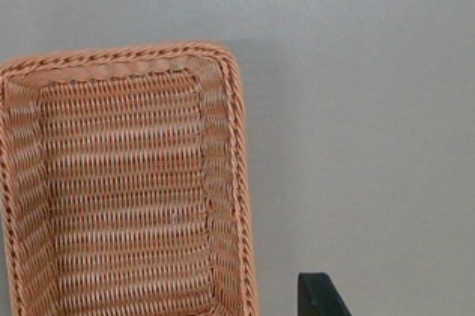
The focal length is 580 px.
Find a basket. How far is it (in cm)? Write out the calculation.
Pixel: (121, 145)
Edges: (4, 226), (248, 204)
Size in pixels = sqrt((248 - 4)^2 + (226 - 204)^2) = 245 px
True size ≈ 23.8 cm
Depth = focal length * true size / size in pixels = 580 * 23.8 / 245 = 56.3 cm
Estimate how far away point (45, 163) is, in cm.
61.7
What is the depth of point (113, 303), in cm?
62.7
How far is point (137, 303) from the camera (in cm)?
62.7
